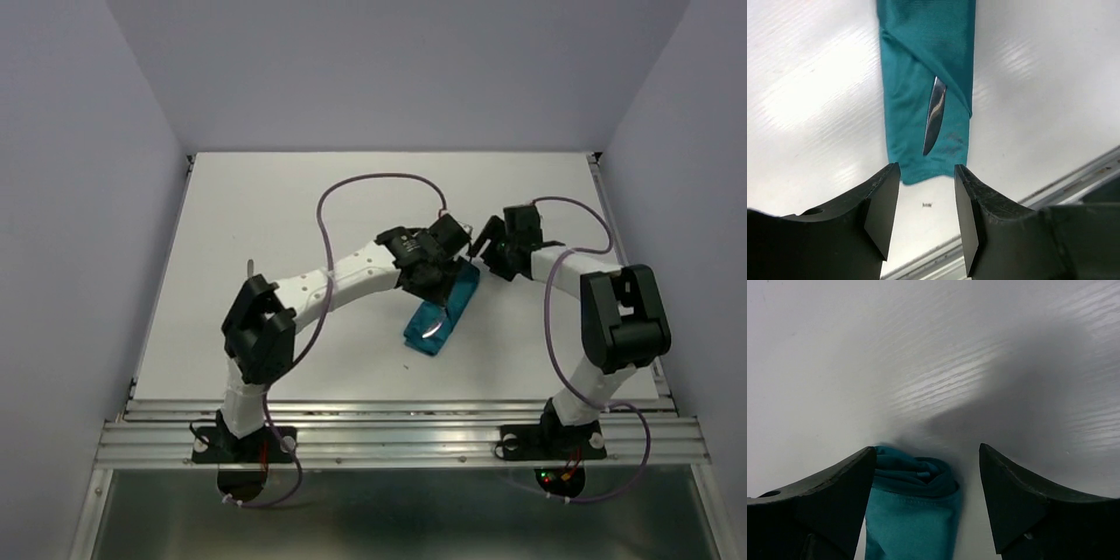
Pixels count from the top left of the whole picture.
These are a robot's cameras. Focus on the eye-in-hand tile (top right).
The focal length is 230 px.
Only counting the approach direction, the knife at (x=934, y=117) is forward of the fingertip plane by 9.2cm.
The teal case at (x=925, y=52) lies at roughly 20.5cm from the camera.
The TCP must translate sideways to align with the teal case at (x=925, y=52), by 0.3cm left.
